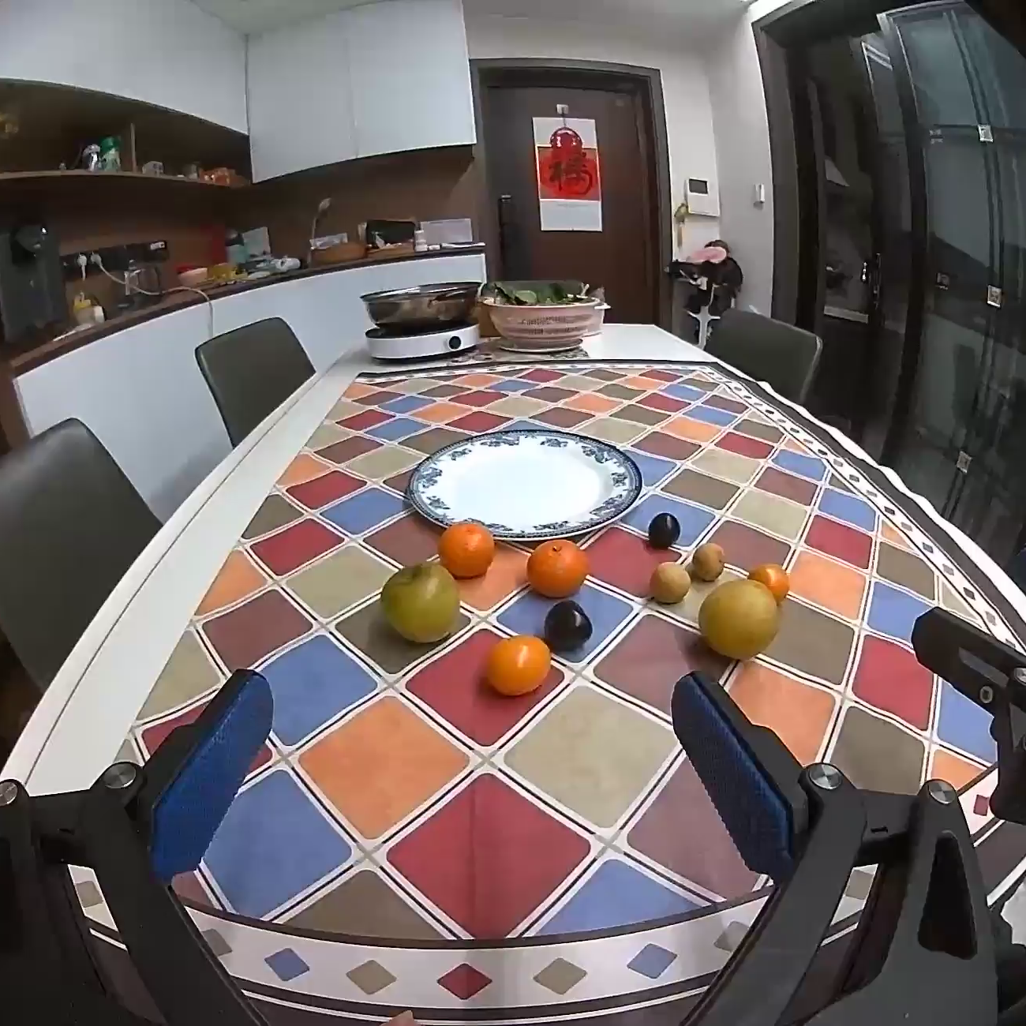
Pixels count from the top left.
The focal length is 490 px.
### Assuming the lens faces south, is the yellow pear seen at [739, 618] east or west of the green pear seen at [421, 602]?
west

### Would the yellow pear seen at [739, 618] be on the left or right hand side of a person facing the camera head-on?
left

